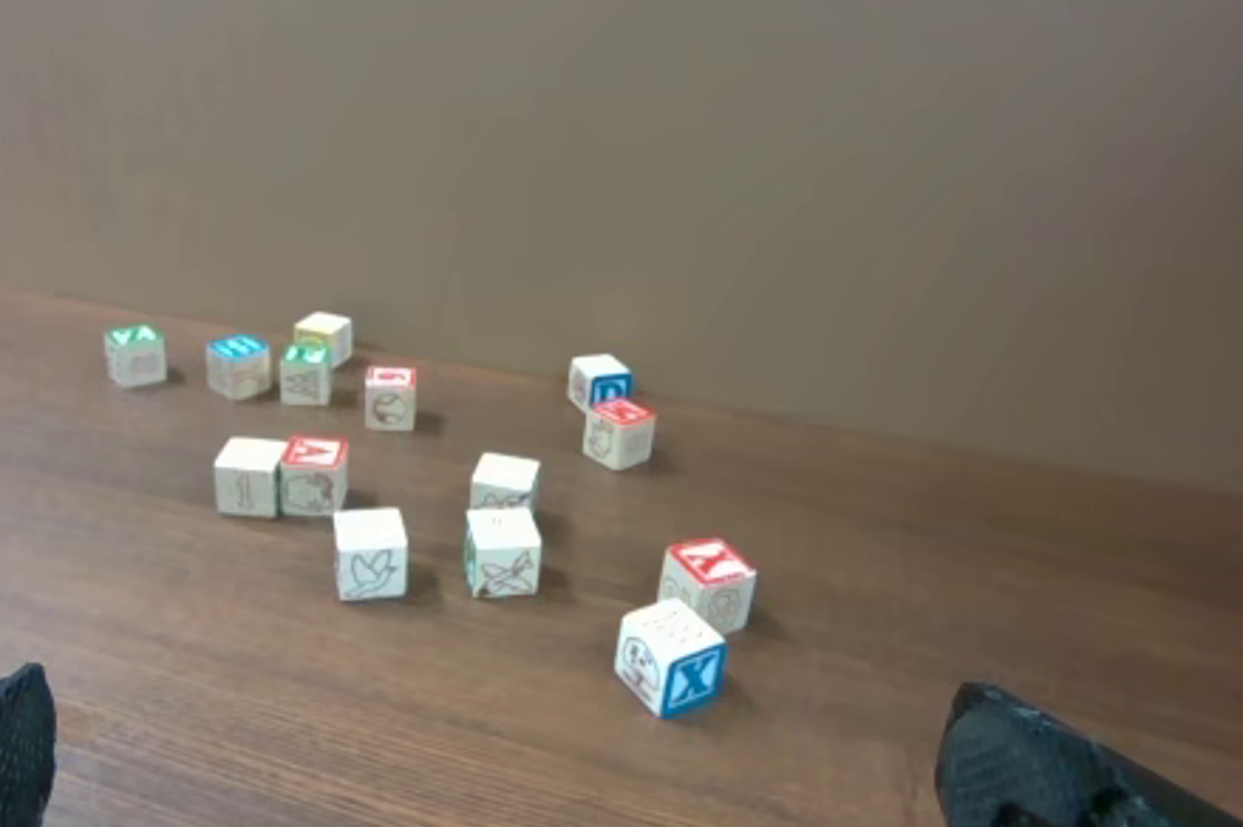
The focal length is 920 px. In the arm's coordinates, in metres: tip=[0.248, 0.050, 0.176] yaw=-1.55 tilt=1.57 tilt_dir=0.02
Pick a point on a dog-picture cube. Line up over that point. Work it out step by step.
Dog-picture cube: pixel (712, 579)
Going straight down, the gripper lands: below the image
Offset right in the image ≈ 0.102 m
Offset up in the image ≈ 0.252 m
Image right, in the arm's axes = (cos(yaw), sin(yaw)) = (cos(-1.55), sin(-1.55)) = (0.021, -1.000)
Image up, in the arm's axes = (-sin(yaw), cos(yaw)) = (1.000, 0.021)
Move = offset right × image right + offset up × image up = 0.102 × (0.021, -1.000) + 0.252 × (1.000, 0.021) = (0.254, -0.097) m
New position = tip + move = (0.248, 0.050) + (0.254, -0.097) = (0.502, -0.047) m
Length of the move = √(0.254² + (-0.097)²) = 0.272 m
Lined up already (within 0.02 m)? 0.272 ≥ 0.02, so no
